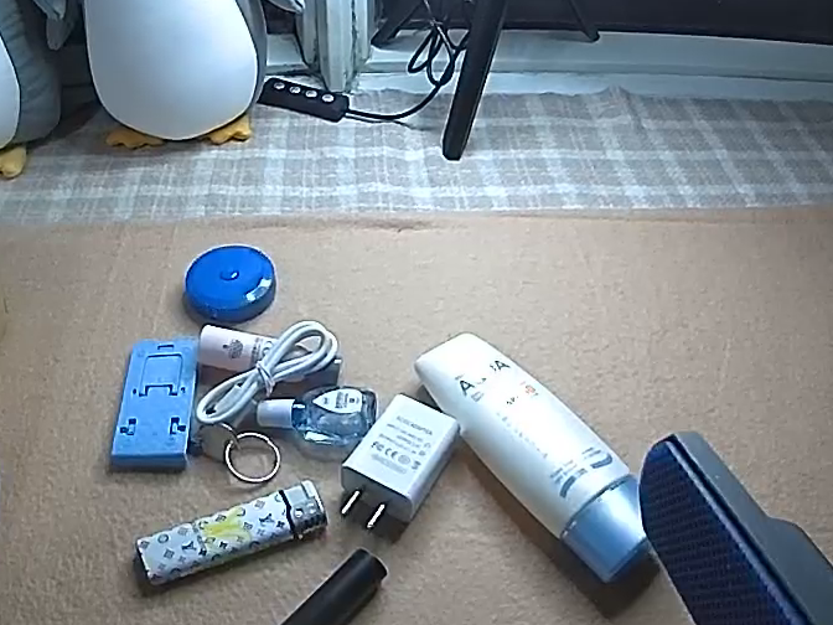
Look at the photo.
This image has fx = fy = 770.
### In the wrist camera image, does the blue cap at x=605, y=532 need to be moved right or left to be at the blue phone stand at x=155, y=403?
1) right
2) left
2

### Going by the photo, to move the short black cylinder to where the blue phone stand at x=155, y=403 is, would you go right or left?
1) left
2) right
1

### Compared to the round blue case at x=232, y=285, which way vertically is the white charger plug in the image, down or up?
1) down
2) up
1

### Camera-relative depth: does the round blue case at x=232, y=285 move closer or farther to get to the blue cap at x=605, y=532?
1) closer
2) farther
1

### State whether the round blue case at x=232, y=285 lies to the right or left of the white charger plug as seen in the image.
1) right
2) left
2

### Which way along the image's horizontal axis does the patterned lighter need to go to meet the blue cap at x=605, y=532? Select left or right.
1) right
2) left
1

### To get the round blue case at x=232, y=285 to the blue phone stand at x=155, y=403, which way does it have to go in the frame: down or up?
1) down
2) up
1

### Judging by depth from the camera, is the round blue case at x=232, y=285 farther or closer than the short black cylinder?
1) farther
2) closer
1

